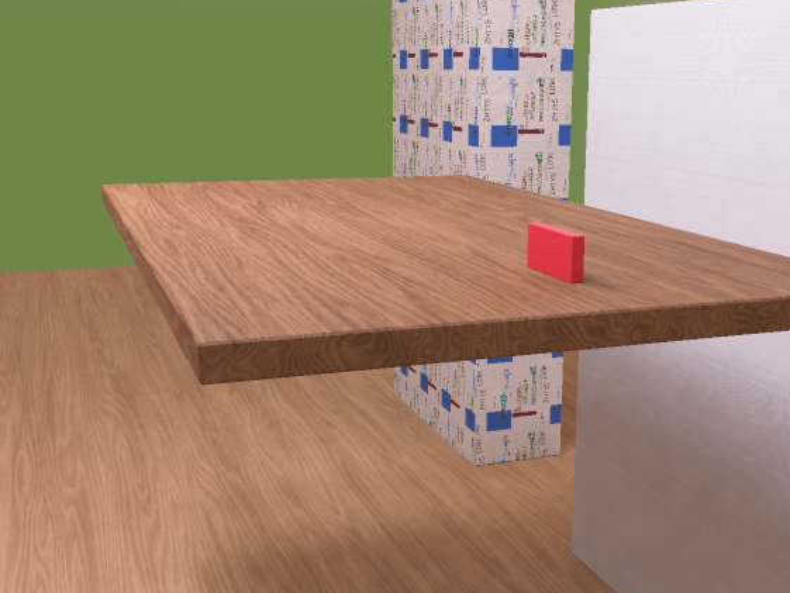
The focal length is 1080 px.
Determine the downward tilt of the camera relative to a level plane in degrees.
~12 degrees
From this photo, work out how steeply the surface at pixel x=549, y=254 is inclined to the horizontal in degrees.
~90 degrees
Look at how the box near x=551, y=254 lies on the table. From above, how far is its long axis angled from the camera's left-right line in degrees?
~71 degrees
